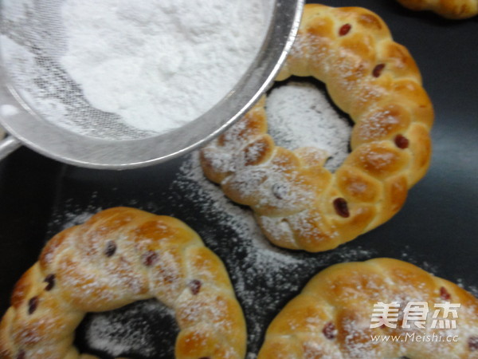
Input: How far does the camera sit from the spot at (375, 90)? Round it.
Output: Looks like 30 centimeters.
Input: From where the camera stands, is the spot at (88, 8) or the spot at (275, 118) closer?
Output: The spot at (88, 8), it seems.
Input: Depth of the braided bread ring at (375, 138) from the viewer? Round it.
Output: It's about 30 centimeters away.
Input: Tell me if the spot at (107, 100) is nearer to the camera than 20 centimeters.
Output: nope
Input: Kindly provide the distance between the spot at (375, 90) and the spot at (275, 118). Round it.
Output: My estimate is 5 centimeters.
